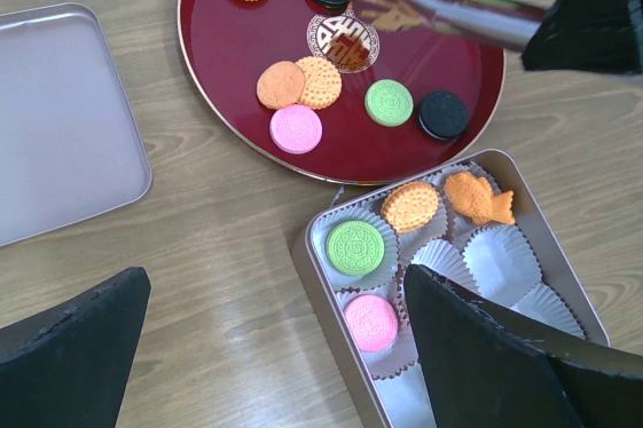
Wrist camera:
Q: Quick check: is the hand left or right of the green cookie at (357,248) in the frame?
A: left
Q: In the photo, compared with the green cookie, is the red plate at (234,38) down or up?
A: up
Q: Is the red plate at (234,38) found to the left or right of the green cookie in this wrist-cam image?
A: left
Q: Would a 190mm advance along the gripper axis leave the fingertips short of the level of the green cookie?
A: no
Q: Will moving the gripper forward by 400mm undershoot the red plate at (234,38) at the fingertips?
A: no
